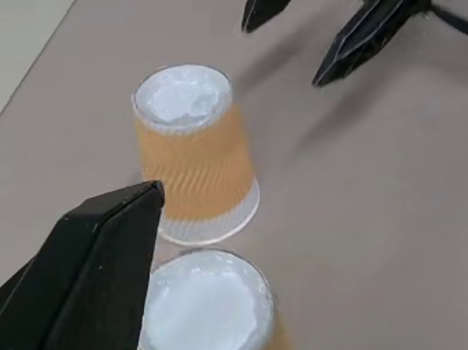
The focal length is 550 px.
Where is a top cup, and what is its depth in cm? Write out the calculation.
Location: (190, 122)
Opposite edges: (143, 166), (246, 142)
Span in pixels = √((246 − 143)² + (166 − 142)²) = 106 px
True span ≈ 5.7 cm
Depth = focal length × true span ÷ span in pixels = 550 × 5.7 ÷ 106 = 29.6 cm
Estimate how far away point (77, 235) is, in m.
0.07
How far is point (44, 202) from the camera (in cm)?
34.3
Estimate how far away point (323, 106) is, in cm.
39.7
